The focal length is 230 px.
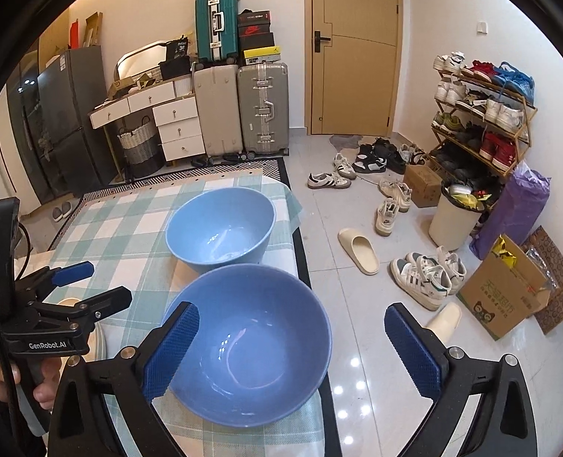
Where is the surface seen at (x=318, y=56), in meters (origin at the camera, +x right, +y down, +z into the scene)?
(0.339, -1.717, 1.756)

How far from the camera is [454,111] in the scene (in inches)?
45.38

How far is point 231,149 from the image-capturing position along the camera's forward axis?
72.83 inches

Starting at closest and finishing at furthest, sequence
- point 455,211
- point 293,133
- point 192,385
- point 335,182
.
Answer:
1. point 192,385
2. point 455,211
3. point 335,182
4. point 293,133

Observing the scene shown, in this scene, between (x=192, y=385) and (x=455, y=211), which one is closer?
(x=192, y=385)

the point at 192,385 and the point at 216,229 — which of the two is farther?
the point at 216,229

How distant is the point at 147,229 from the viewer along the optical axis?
0.499 m

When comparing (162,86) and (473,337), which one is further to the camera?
(162,86)

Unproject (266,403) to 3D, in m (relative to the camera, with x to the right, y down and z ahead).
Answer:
(-0.020, 0.197, 0.201)

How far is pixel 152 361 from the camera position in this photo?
0.061m

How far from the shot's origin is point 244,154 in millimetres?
1886

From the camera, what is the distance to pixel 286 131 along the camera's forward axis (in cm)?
178.3

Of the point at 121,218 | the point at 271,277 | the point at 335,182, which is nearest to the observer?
the point at 271,277

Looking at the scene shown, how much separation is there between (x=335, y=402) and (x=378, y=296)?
474mm

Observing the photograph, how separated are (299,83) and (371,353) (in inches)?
90.99

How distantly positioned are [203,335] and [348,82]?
8.245 ft

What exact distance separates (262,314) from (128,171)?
2382mm

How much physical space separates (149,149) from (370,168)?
195.8 cm

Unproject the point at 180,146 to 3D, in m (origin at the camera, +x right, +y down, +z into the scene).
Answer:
(-0.898, -0.733, 1.777)

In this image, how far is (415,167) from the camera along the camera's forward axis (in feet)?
4.493

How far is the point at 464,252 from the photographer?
100.6 centimetres

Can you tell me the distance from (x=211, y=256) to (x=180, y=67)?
178.7 centimetres

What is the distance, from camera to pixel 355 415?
0.523 metres
